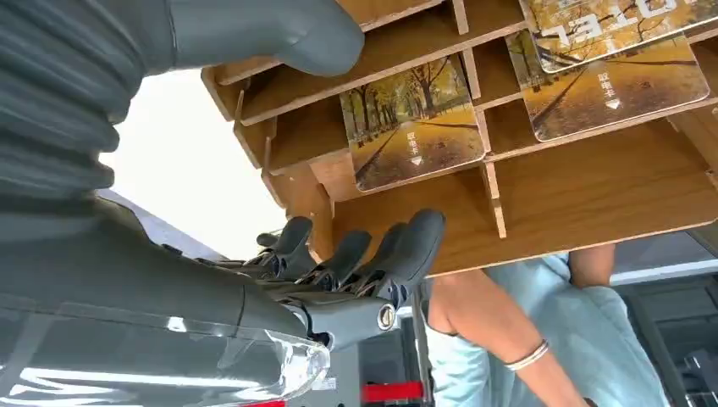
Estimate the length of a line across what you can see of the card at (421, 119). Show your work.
Real size ≈ 5.3 cm
Endpoints: (348, 140), (471, 106)
Size in the image = √((471 − 348)² + (140 − 106)²) = 128 px
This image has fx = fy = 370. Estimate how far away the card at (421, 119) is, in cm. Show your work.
Depth = focal length × real size / size in the image = 370 × 5.3 / 128 = 15.3 cm
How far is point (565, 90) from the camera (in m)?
0.135
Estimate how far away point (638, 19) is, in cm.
11.4
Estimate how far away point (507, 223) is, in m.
0.195
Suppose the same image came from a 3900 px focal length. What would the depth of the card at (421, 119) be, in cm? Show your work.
Depth = focal length × real size / size in the image = 3900 × 5.3 / 128 = 161.5 cm
